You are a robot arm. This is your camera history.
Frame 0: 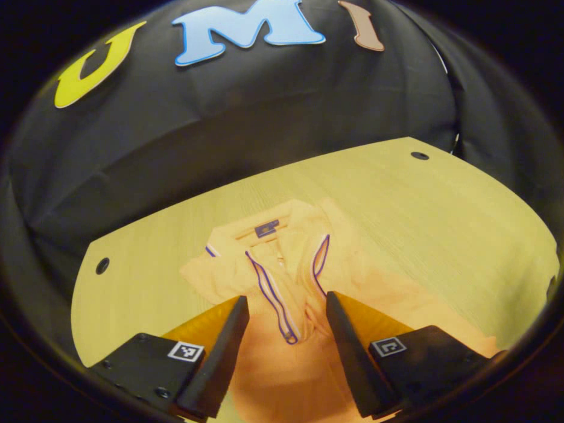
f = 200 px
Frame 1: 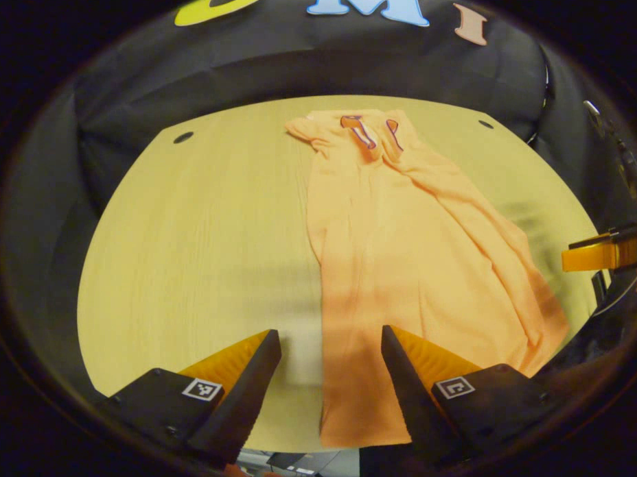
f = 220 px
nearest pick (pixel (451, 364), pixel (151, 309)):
pixel (451, 364)
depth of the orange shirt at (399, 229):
22.7cm
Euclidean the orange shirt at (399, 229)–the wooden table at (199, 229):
23.2cm
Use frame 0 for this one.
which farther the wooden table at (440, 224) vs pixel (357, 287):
the wooden table at (440, 224)
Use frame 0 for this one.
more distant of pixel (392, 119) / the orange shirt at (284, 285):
pixel (392, 119)
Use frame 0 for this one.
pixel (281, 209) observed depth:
31.6cm
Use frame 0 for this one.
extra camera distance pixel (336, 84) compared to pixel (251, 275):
13.5cm
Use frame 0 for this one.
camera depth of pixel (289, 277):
19.3cm
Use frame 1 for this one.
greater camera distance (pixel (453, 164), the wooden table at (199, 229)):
pixel (453, 164)
